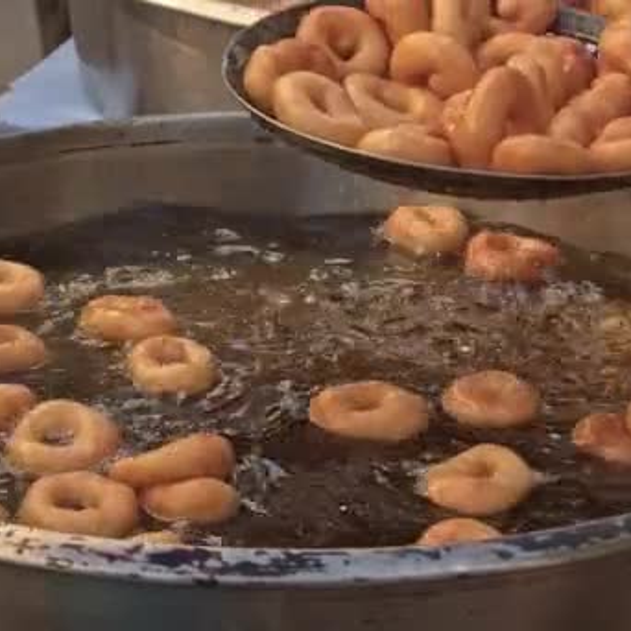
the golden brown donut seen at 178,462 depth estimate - 5 ft
